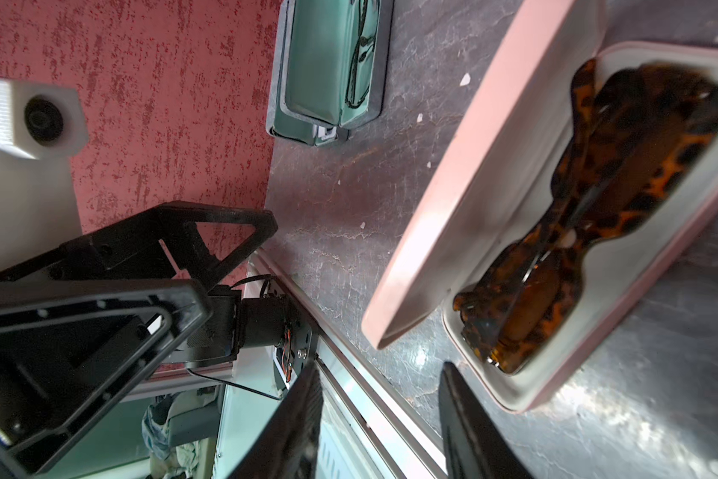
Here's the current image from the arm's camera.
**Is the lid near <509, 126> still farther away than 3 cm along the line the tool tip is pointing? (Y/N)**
Y

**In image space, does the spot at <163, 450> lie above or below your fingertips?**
The spot at <163, 450> appears below the fingertips in the frame.

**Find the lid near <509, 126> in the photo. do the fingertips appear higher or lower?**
In the photo, the fingertips appear lower than the lid near <509, 126>.

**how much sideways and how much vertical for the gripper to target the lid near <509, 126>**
Go 4.6 cm right and 6.9 cm up.

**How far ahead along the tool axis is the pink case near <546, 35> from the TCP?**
Estimated 4.1 cm.

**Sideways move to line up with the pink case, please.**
5.1 cm right to line up with the pink case.

